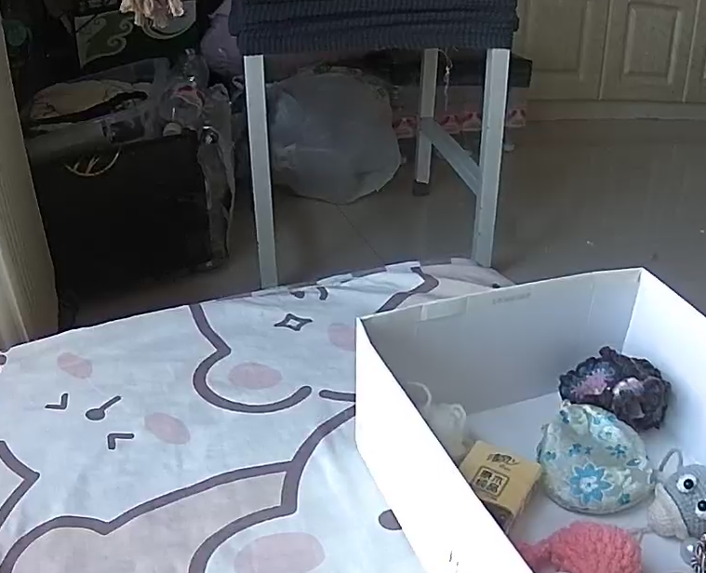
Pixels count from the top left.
Query: What's the camera-distance offset of the spot at pixel (674, 44) beyond the spot at pixel (519, 124)?
Result: 29.2 cm
Query: Range to the spot at pixel (180, 116)?
Result: 114.5 cm
Query: In terms of depth, which comes first from the camera: the spot at pixel (170, 558) or the spot at pixel (158, 394)?
Result: The spot at pixel (170, 558)
Query: What's the z-distance of the spot at pixel (350, 380) from the camera?
Result: 60.9 cm
Query: From the camera, how far is the spot at pixel (294, 161)?
Result: 134.4 cm
Query: Could you tell me how far apart the spot at pixel (519, 124) and the spot at pixel (180, 116) really are?
Result: 83.3 cm
